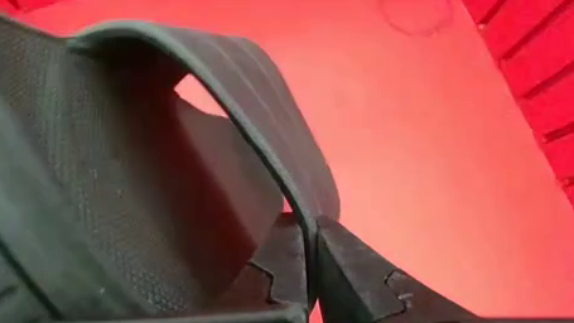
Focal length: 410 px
Operator: Say the depth of point <321, 41>. In inches, please.
Robot: 12 inches.
Operator: I'd like to know which is nearer the camera: point <56, 124> or point <447, 240>.
Robot: Point <56, 124>.
Operator: Work out how far point <321, 41> is from point <564, 46>. In inches, please.
Robot: 6 inches.
Operator: How far from point <447, 240> is point <56, 124>, in inches?
Robot: 10 inches.
Operator: Depth to point <75, 157>, please. In inches, please.
Robot: 4 inches.
